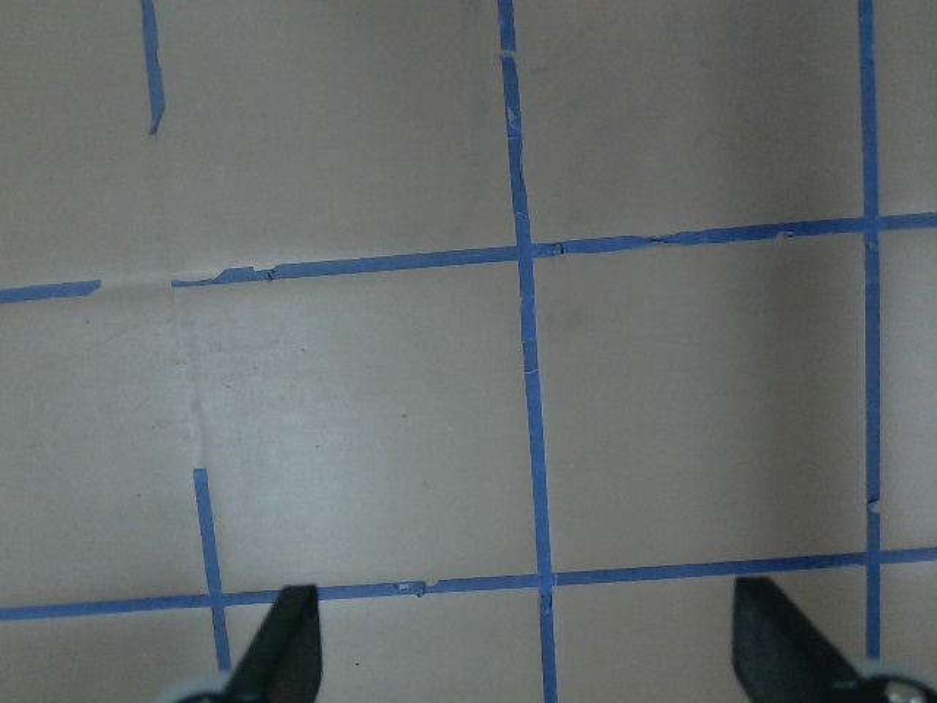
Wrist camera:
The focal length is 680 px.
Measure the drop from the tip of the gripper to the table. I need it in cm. 32.7cm
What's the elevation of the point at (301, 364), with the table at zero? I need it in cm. 0.0cm
